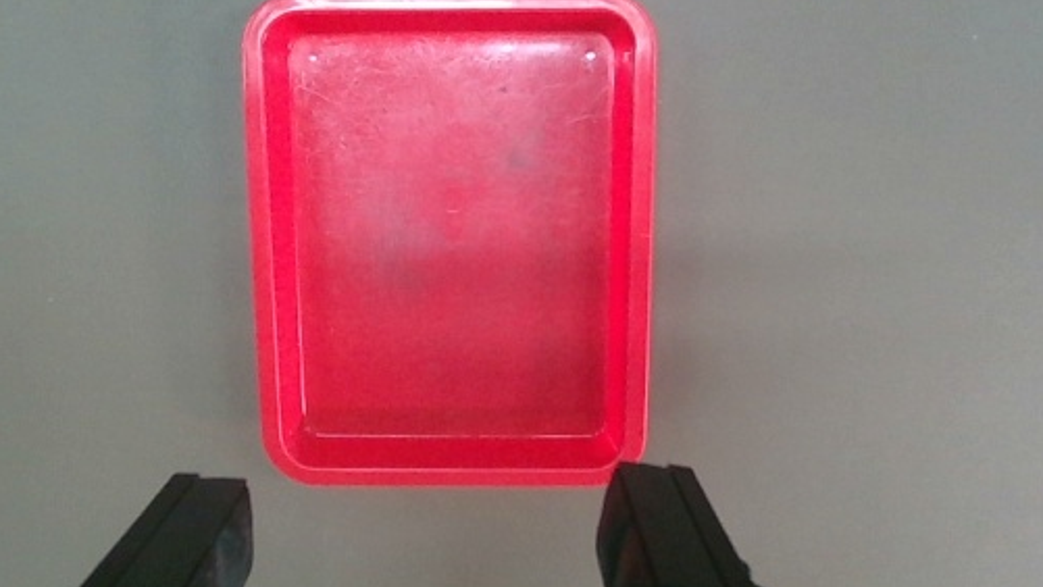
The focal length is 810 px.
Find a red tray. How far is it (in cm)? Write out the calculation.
Location: (452, 142)
Edge pixels: (252, 237), (650, 237)
Size in pixels = 650 - 252 = 398 px
True size ≈ 26.5 cm
Distance = focal length · true size / size in pixels = 810 · 26.5 / 398 = 53.9 cm
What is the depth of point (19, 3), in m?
0.547
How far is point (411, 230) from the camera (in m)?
0.564
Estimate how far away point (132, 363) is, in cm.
58.5
